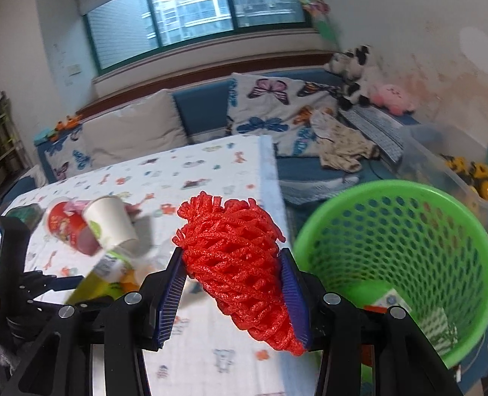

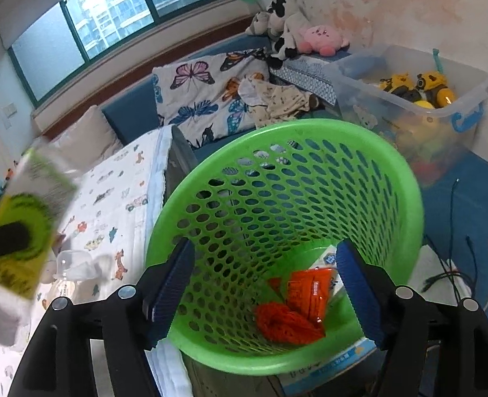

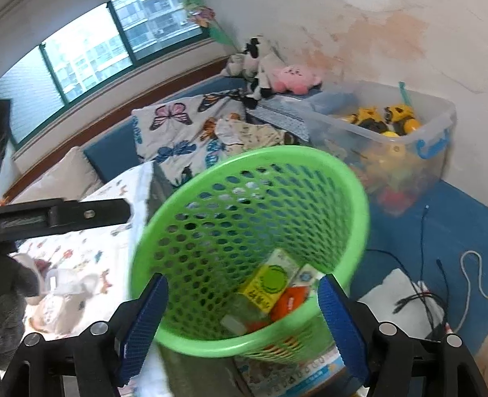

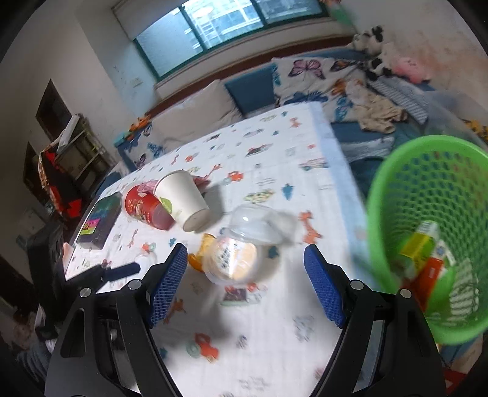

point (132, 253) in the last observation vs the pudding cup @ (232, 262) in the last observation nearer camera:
the pudding cup @ (232, 262) in the last observation
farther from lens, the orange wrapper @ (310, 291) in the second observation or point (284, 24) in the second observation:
point (284, 24) in the second observation
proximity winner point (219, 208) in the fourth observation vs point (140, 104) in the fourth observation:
point (219, 208) in the fourth observation
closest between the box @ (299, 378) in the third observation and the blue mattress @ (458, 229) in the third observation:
the box
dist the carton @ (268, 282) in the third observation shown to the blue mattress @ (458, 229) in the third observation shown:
0.513m
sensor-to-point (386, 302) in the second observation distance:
0.070m
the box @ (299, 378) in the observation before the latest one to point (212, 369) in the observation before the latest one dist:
0.165m
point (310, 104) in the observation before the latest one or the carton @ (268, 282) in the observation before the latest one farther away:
point (310, 104) in the observation before the latest one
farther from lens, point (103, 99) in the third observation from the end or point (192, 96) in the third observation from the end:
point (103, 99) in the third observation from the end
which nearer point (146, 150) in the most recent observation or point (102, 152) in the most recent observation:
point (146, 150) in the most recent observation
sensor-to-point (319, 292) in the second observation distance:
0.318m
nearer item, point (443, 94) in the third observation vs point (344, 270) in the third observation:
point (344, 270) in the third observation
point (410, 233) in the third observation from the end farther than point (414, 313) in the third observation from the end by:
0.082m
